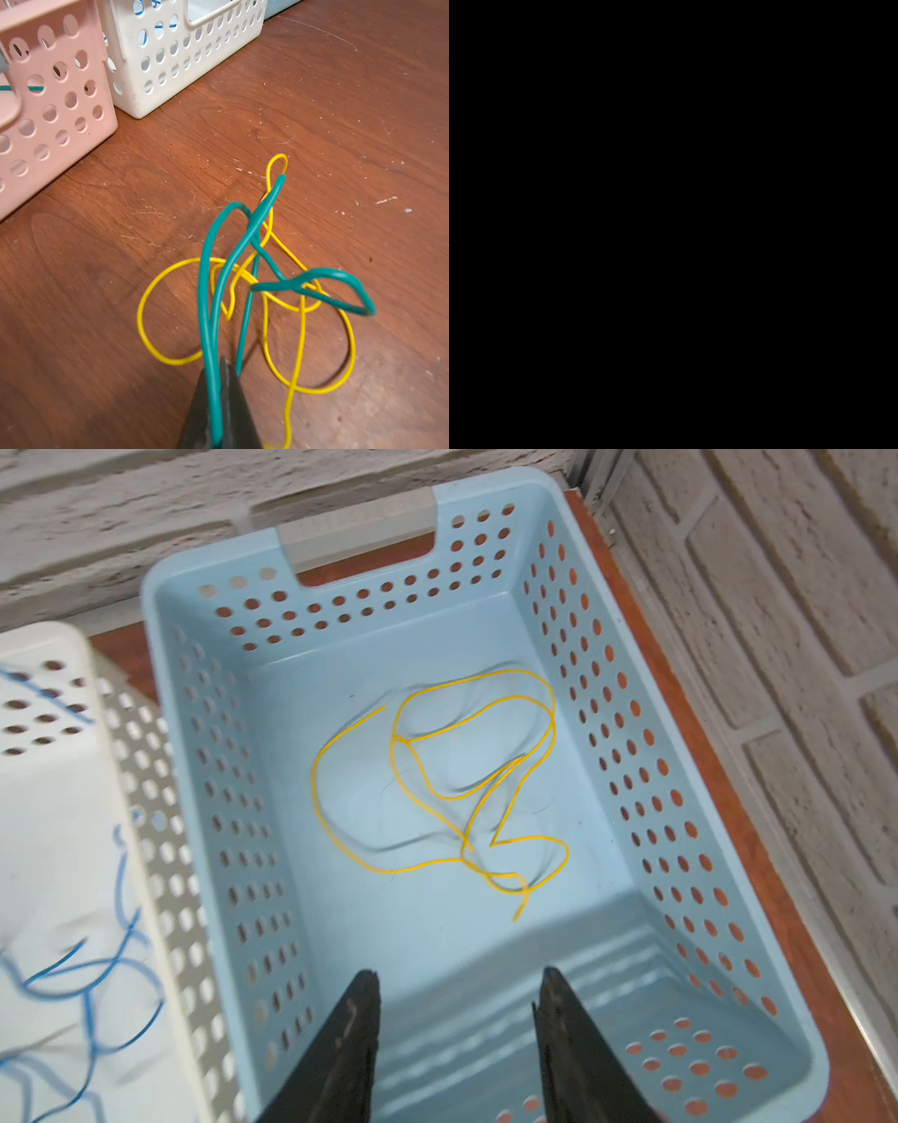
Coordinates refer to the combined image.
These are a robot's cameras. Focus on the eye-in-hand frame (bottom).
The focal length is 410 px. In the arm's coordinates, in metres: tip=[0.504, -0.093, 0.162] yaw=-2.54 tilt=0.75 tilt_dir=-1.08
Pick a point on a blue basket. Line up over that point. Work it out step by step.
Blue basket: at (534, 486)
Going straight down, the gripper lands at: (437, 932)
Offset right in the image ≈ 0.044 m
Offset up in the image ≈ 0.220 m
Image right, in the arm's axes = (cos(yaw), sin(yaw)) = (cos(-2.54), sin(-2.54)) = (-0.824, -0.566)
Image up, in the arm's axes = (-sin(yaw), cos(yaw)) = (0.566, -0.824)
Move = offset right × image right + offset up × image up = 0.044 × (-0.824, -0.566) + 0.220 × (0.566, -0.824) = (0.088, -0.206) m
Goal = tip + move = (0.504, -0.093) + (0.088, -0.206) = (0.592, -0.299) m
Length of the move = √(0.088² + (-0.206)²) = 0.224 m
Lined up before the move (within 0.02 m)? 0.224 ≥ 0.02, so no
